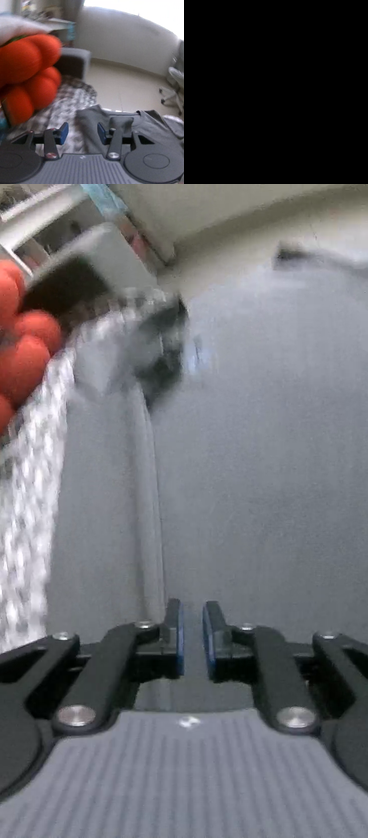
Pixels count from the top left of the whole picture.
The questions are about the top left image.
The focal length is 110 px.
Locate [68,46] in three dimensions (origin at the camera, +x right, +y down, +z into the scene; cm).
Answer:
(-40.5, -82.0, 171.8)

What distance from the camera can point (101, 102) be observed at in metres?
1.111

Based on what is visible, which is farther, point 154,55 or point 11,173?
point 154,55

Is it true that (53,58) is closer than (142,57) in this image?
Yes

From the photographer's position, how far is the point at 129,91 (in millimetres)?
1378

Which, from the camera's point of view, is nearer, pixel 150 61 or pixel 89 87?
pixel 89 87

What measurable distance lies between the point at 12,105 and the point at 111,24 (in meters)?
1.972

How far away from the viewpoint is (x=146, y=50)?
1.796m

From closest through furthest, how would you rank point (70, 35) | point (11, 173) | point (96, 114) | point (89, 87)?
1. point (11, 173)
2. point (96, 114)
3. point (89, 87)
4. point (70, 35)

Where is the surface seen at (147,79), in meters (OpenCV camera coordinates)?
(1.063, -0.251, 1.827)

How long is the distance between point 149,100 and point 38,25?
1432mm

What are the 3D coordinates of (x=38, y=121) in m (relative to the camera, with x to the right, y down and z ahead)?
(-0.166, 0.091, 0.291)

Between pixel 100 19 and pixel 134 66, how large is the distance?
1.129m

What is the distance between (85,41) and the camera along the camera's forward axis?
6.059ft

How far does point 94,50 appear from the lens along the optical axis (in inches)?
76.30

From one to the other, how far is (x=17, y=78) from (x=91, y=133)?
25.4 centimetres

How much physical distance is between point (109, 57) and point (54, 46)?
1.822 m

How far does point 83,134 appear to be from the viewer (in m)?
0.265

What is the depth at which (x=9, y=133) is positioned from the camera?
232mm

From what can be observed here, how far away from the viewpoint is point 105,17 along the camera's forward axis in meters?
1.566

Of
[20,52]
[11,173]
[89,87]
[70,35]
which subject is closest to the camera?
[11,173]

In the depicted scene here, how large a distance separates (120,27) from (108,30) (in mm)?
240

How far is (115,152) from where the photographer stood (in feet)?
0.209
